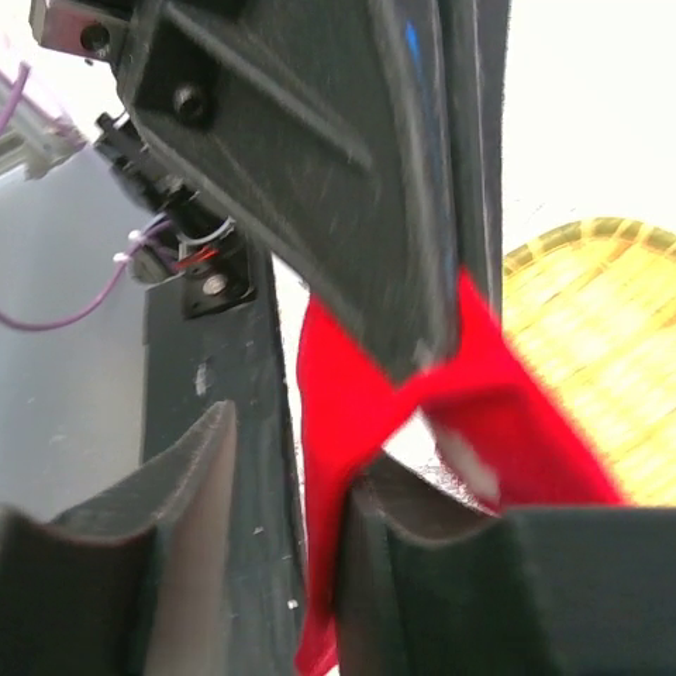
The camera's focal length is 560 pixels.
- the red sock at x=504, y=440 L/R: right
